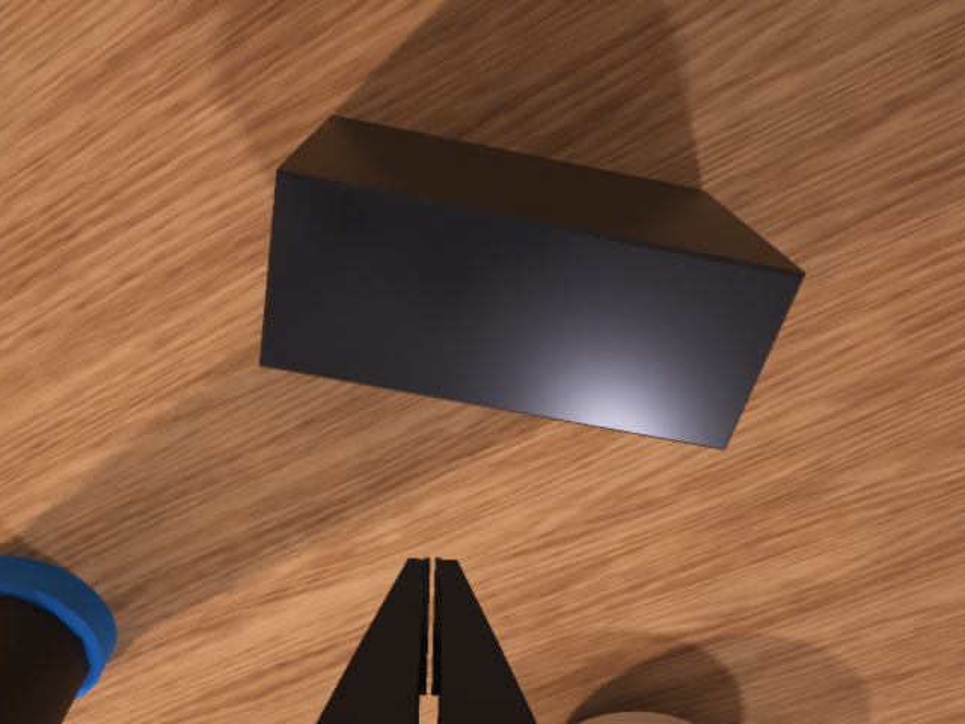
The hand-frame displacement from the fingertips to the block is 2.1 cm to the right, 3.4 cm up and 7.4 cm forward.
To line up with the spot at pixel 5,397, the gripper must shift left.
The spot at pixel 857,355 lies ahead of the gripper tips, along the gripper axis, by 16.2 cm.
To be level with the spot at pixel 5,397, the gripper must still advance 16.6 cm.
